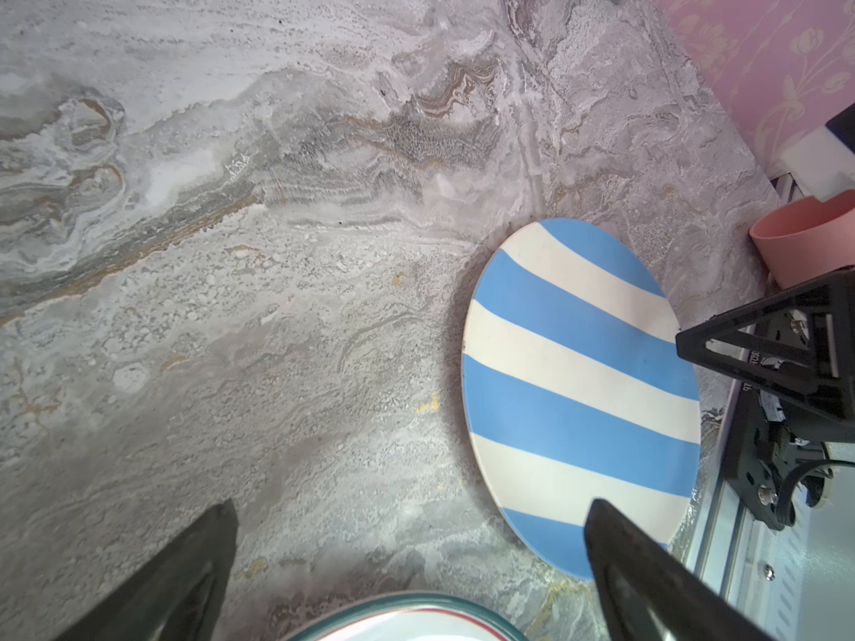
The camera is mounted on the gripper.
Which way to the pink cup at (815, 236) from the tool tip, left or right?

right

tcp to the pink cup at (815, 236) along the approach axis, how far
[centimetres]

24.9

